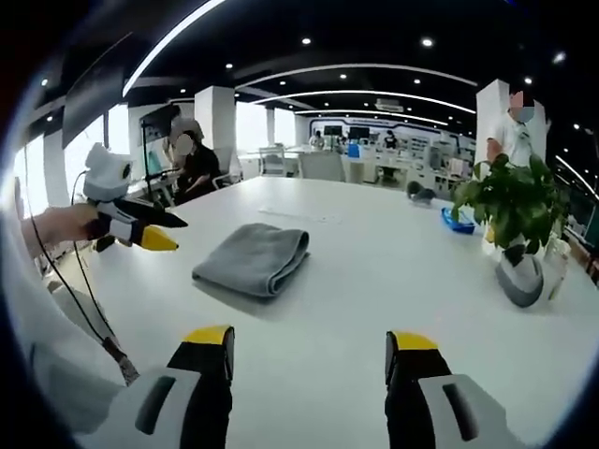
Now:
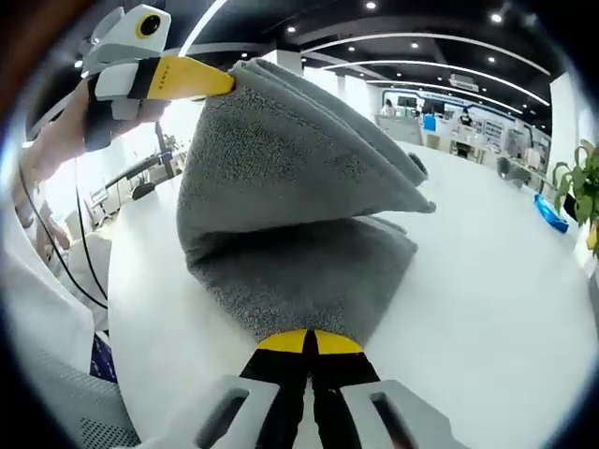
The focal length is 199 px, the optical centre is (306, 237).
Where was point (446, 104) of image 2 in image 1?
[372, 127]
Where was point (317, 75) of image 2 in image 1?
[248, 109]
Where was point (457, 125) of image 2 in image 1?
[381, 148]
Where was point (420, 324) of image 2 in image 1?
[318, 317]
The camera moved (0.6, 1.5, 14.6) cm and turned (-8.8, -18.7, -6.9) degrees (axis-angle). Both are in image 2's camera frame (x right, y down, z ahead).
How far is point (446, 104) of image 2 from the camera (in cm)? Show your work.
Same point in image 1: (372, 127)
Lens distortion: too large to triangulate
Depth by eye ≈ 344.2 cm
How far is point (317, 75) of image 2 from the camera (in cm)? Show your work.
Same point in image 1: (248, 109)
Lens distortion: too large to triangulate
Depth by eye ≈ 397.2 cm
